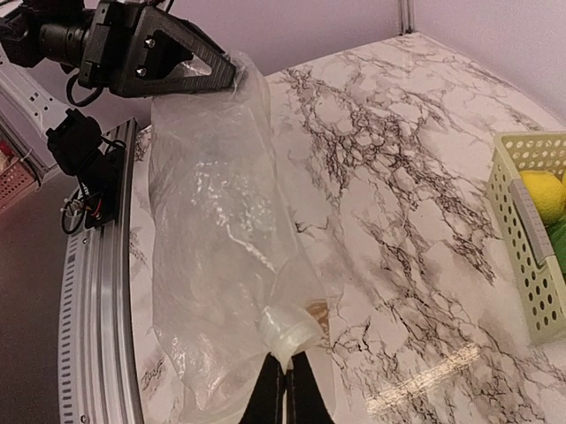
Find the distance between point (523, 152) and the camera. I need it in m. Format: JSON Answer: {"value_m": 0.257}
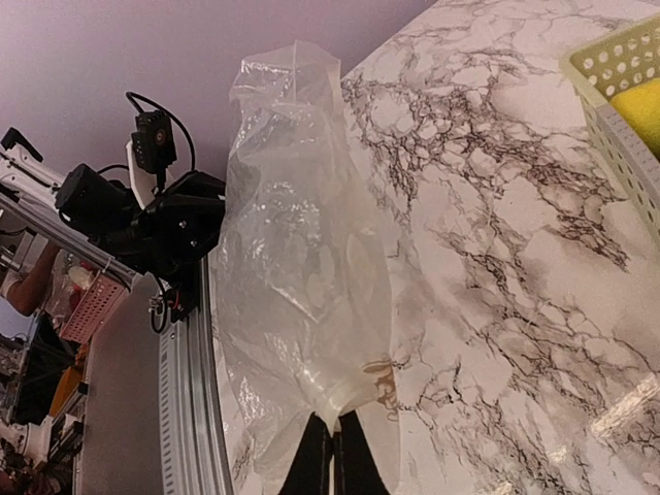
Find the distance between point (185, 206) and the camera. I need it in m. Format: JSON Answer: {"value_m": 0.295}
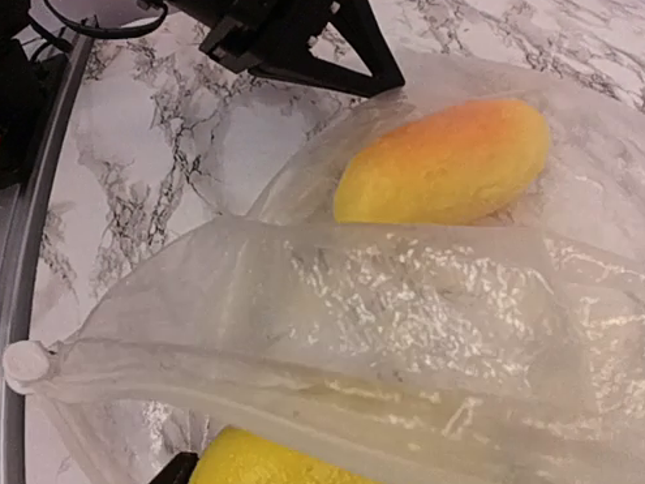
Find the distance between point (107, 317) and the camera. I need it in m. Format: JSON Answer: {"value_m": 0.199}
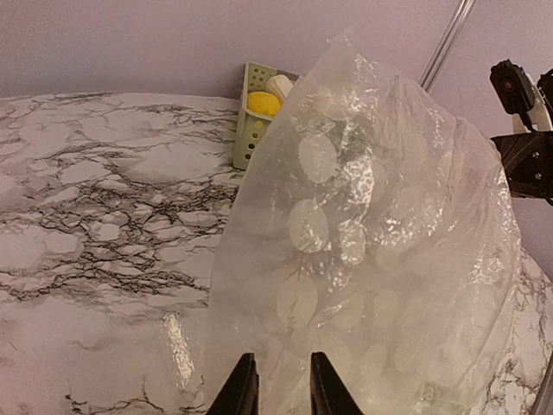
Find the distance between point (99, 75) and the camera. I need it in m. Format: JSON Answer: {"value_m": 0.415}
